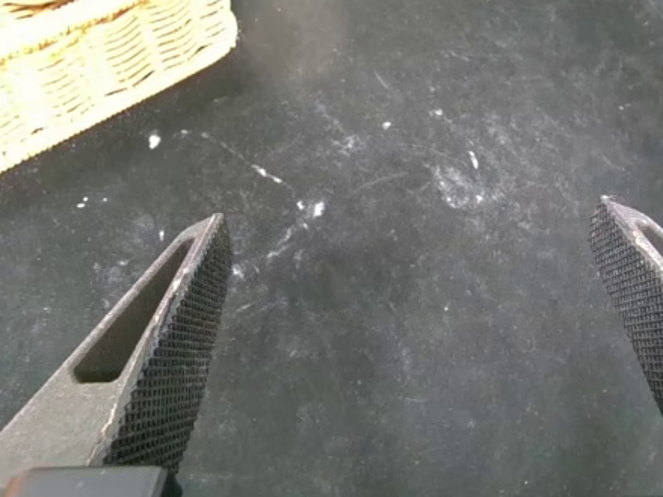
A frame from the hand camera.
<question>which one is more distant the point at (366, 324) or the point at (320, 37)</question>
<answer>Of the point at (366, 324) and the point at (320, 37), the more distant from the viewpoint is the point at (320, 37).</answer>
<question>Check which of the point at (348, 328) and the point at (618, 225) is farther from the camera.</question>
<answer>Of the point at (348, 328) and the point at (618, 225), the camera is farther from the point at (348, 328).</answer>
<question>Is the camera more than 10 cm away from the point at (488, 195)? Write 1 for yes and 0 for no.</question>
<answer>1</answer>
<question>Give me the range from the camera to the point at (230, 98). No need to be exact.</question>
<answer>The point at (230, 98) has a depth from the camera of 27 cm.</answer>
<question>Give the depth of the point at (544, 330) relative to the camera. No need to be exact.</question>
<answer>The camera is separated from the point at (544, 330) by 25 cm.</answer>
